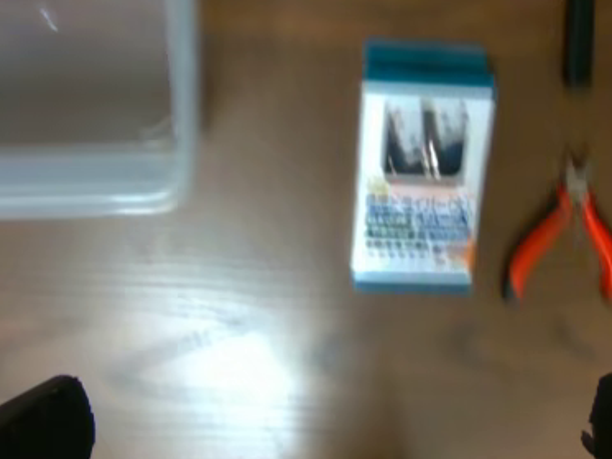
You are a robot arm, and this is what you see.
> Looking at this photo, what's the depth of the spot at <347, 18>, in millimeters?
Estimated at 312 millimeters.
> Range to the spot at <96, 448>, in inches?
It's 15.7 inches away.
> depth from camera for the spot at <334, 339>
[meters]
Roughly 0.372 meters.
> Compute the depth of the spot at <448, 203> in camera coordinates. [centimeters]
I'd estimate 32.0 centimeters.
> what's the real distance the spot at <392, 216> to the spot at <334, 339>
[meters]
About 0.103 meters.
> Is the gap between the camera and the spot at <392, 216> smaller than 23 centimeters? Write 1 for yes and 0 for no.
0
